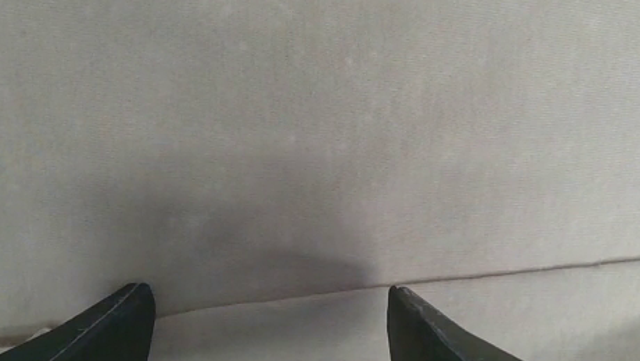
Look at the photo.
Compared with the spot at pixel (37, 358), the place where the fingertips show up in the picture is higher.
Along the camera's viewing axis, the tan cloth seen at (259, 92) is 14cm out.
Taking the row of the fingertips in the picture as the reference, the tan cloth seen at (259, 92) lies above it.
